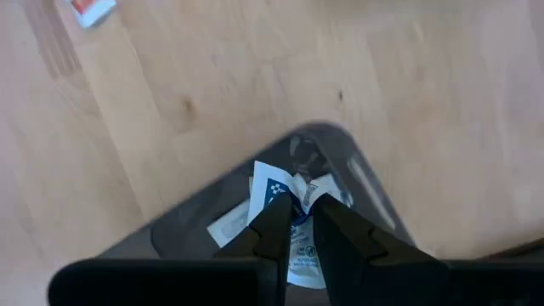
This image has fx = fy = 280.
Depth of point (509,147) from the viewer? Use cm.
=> The depth is 24.4 cm.
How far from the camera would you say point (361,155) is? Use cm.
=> I'd say 24.2 cm.
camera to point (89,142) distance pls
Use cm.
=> It's 23.4 cm away.
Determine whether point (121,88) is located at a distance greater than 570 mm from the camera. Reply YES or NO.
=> NO
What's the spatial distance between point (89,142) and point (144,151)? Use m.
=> My estimate is 0.047 m.
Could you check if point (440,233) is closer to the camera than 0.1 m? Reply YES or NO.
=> NO
